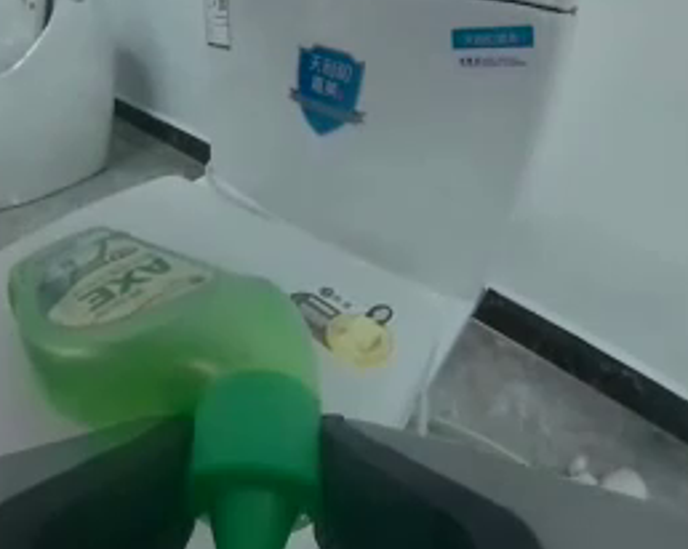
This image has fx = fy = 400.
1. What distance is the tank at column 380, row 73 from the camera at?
about 29.8 cm
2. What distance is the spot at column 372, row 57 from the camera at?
about 29.4 cm
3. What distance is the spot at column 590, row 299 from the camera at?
about 76.9 cm
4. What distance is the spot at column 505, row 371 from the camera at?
about 84.2 cm
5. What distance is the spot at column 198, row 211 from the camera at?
about 38.0 cm
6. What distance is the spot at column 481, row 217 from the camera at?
about 33.0 cm
